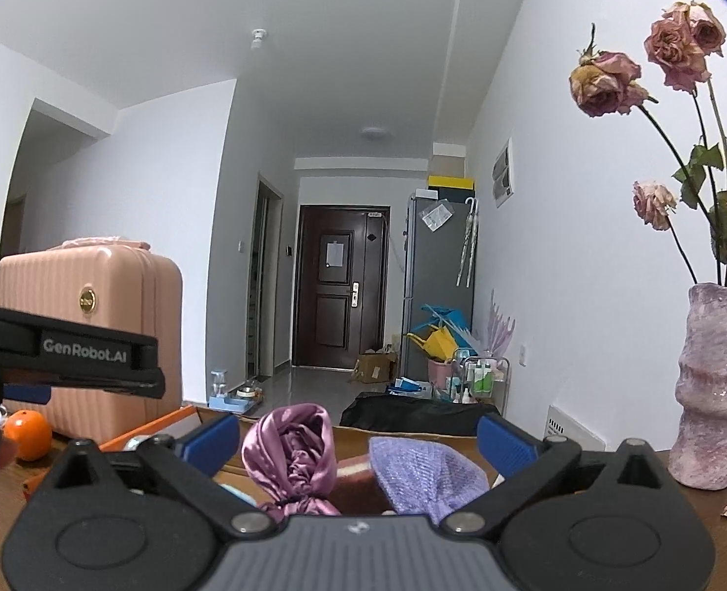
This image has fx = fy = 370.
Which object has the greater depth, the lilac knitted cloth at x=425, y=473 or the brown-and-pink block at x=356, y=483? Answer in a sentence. Given the lilac knitted cloth at x=425, y=473 and the brown-and-pink block at x=356, y=483, the farther one from the lens is the brown-and-pink block.
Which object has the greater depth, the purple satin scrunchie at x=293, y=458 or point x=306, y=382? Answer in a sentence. Given the purple satin scrunchie at x=293, y=458 and point x=306, y=382, the farther one from the lens is point x=306, y=382.
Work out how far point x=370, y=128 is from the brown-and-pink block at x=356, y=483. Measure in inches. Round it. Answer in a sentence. The vector from point x=370, y=128 to the brown-and-pink block at x=356, y=483 has a length of 151 in.
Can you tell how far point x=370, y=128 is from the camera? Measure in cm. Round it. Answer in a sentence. In camera coordinates, point x=370, y=128 has a depth of 356 cm.
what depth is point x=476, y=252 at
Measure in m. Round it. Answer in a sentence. From the lens, point x=476, y=252 is about 2.81 m away.
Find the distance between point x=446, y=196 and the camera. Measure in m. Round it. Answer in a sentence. Relative to the camera, point x=446, y=196 sits at a depth of 2.93 m.
